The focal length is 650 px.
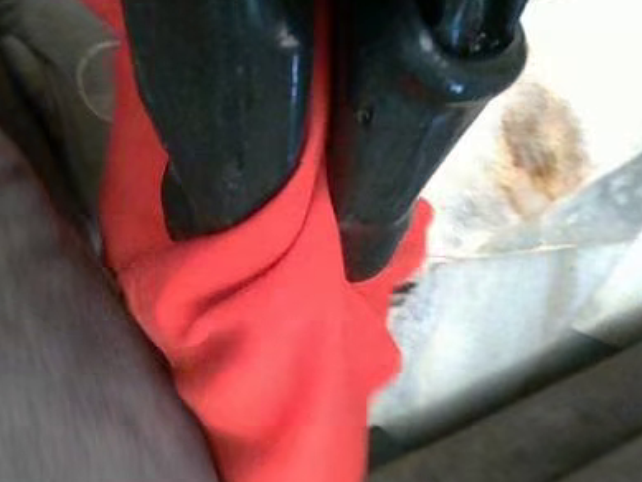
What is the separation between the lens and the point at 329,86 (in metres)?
0.066

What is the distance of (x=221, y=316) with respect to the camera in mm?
92

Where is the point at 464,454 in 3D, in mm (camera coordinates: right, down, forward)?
(184, 276, 839)

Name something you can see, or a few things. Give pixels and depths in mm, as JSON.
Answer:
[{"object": "red pillow", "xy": [278, 378], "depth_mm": 107}]

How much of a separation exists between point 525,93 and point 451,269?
22.7 cm

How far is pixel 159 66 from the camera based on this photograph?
58mm

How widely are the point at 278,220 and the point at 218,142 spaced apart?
0.49 inches

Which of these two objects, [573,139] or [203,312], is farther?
[573,139]

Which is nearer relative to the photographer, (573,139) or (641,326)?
(573,139)

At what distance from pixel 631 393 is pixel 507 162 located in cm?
34.6

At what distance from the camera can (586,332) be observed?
1.008 meters

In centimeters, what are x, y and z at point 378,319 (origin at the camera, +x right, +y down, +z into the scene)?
(1.1, 1.5, 12.7)

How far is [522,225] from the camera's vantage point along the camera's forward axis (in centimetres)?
86.1

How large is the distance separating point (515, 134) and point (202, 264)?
0.760 m

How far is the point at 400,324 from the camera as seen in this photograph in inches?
33.93

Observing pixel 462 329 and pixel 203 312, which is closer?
pixel 203 312

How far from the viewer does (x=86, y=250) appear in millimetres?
159

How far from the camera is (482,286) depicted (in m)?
0.886
